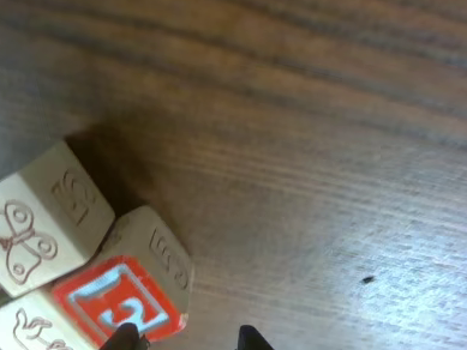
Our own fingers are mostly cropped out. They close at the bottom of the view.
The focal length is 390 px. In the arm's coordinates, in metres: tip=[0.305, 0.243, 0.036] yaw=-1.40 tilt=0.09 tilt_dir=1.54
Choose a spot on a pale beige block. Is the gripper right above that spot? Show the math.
Pale beige block: pixel (142, 239)
Going straight down, the gripper lands at: (192, 280)
Offset right in the image ≈ -0.015 m
Offset up in the image ≈ 0.014 m
Image right, in the arm's axes = (cos(yaw), sin(yaw)) = (cos(-1.40), sin(-1.40)) = (0.170, -0.985)
Image up, in the arm's axes = (-sin(yaw), cos(yaw)) = (0.985, 0.170)
Move = offset right · image right + offset up · image up = -0.015 · (0.170, -0.985) + 0.014 · (0.985, 0.170) = (0.011, 0.017) m
Goal = tip + move = (0.305, 0.243) + (0.011, 0.017) = (0.316, 0.260) m
Distance to move = √(0.011² + 0.017²) = 0.02025 m
Lined up (within 0.02 m)? 0.02025 ≥ 0.02, so no
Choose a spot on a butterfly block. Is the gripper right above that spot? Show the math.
Butterfly block: pixel (33, 225)
Going straight down, the gripper lands at: (192, 280)
Offset right in the image ≈ -0.041 m
Offset up in the image ≈ 0.022 m
Image right, in the arm's axes = (cos(yaw), sin(yaw)) = (cos(-1.40), sin(-1.40)) = (0.170, -0.985)
Image up, in the arm's axes = (-sin(yaw), cos(yaw)) = (0.985, 0.170)
Move = offset right · image right + offset up · image up = -0.041 · (0.170, -0.985) + 0.022 · (0.985, 0.170) = (0.015, 0.044) m
Goal = tip + move = (0.305, 0.243) + (0.015, 0.044) = (0.320, 0.287) m
Distance to move = √(0.015² + 0.044²) = 0.046 m
Lined up (within 0.02 m)? 0.046 ≥ 0.02, so no
